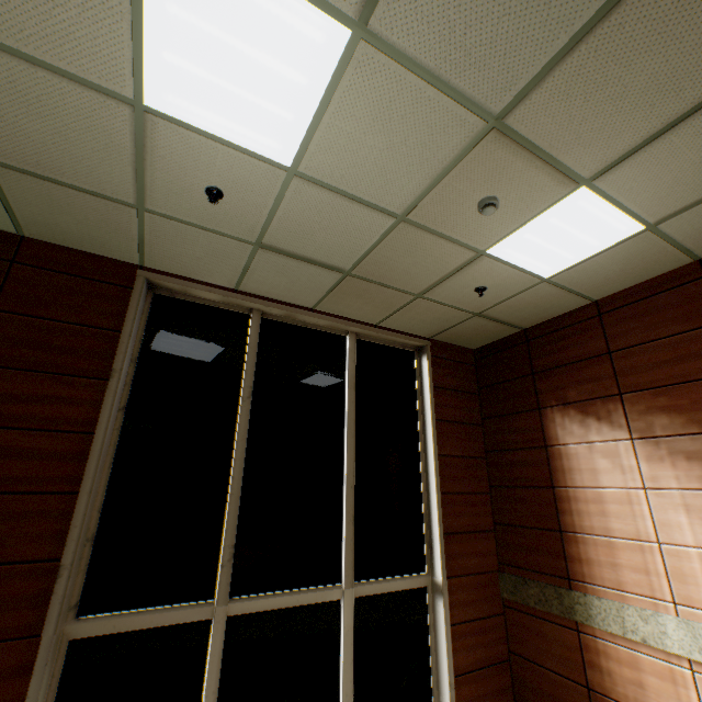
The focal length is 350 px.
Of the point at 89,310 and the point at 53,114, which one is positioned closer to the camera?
the point at 53,114

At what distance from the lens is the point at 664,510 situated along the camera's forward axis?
3.47 meters

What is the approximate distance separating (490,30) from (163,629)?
16.3 ft

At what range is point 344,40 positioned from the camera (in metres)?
1.84

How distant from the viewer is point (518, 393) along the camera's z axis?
5137 millimetres

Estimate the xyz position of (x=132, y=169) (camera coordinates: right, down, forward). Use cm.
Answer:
(-164, -136, 263)

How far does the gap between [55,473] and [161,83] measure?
309 cm

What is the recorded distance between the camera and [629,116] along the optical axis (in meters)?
2.20

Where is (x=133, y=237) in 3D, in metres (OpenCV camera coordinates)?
(-2.09, -1.09, 3.37)

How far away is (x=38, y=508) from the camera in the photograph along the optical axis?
9.39 feet

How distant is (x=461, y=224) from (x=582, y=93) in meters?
1.19

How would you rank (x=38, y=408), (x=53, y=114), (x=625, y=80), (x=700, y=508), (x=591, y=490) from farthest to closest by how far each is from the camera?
(x=591, y=490), (x=700, y=508), (x=38, y=408), (x=53, y=114), (x=625, y=80)

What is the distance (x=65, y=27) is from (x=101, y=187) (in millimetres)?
1162

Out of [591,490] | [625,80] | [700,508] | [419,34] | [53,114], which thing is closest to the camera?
[419,34]

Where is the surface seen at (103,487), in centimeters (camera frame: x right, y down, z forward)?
(-227, 126, 323)

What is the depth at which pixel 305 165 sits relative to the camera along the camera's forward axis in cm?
257

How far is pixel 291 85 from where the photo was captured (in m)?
2.05

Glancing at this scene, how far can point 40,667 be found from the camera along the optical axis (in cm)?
259

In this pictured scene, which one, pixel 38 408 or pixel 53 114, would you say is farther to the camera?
pixel 38 408

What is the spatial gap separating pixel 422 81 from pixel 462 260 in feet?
6.16

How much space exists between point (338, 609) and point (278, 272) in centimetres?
380

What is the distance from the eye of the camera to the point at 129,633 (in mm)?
3029

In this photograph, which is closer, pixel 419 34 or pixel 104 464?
pixel 419 34
